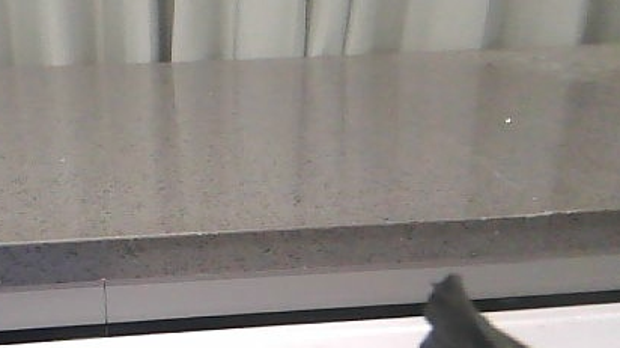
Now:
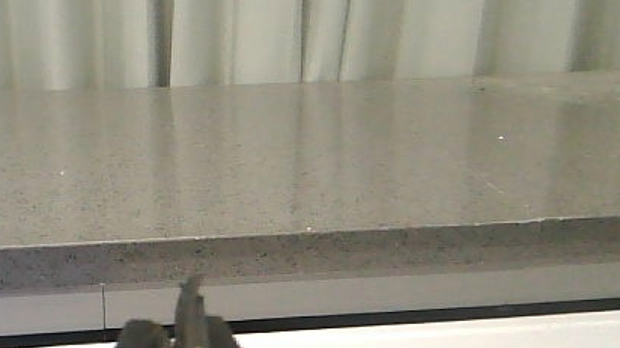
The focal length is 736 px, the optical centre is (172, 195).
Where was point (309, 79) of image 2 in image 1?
[313, 53]
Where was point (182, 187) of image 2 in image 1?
[184, 176]
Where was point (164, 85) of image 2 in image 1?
[166, 60]
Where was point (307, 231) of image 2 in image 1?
[311, 225]
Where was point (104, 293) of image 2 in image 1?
[105, 288]
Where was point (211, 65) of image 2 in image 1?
[213, 40]
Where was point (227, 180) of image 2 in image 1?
[230, 167]
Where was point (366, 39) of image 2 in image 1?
[372, 13]
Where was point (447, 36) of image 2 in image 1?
[455, 9]
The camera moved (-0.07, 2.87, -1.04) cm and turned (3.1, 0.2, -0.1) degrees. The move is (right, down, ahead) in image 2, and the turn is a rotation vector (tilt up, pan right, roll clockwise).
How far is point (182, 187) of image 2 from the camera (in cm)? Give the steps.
Same point in image 1: (184, 176)
Lens distortion: small
Without the rotation = (184, 176) rotated by (-3.1, -0.2, 0.1) degrees = (181, 216)
Shift in y = 216 - 187 = 29 px
Pixels from centre = 216 - 195 = 21 px
Depth = (focal length × move down - pixels from centre × move ahead) / shift = (736 × 2.87 - 21 × (-1.04)) / 29 = (2112.32 - (-21.84)) / 29 = 2134.16 / 29 = 73.6 cm
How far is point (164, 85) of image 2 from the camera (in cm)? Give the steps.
Same point in image 1: (166, 60)
Lens distortion: small
Without the rotation = (166, 60) rotated by (-3.1, -0.2, 0.1) degrees = (164, 101)
Shift in y = 101 - 85 = 16 px
Pixels from centre = 101 - 195 = -94 px
Depth = (focal length × move down - pixels from centre × move ahead) / shift = (736 × 2.87 - (-94) × (-1.04)) / 16 = (2112.32 - 97.76) / 16 = 2014.56 / 16 = 125.9 cm
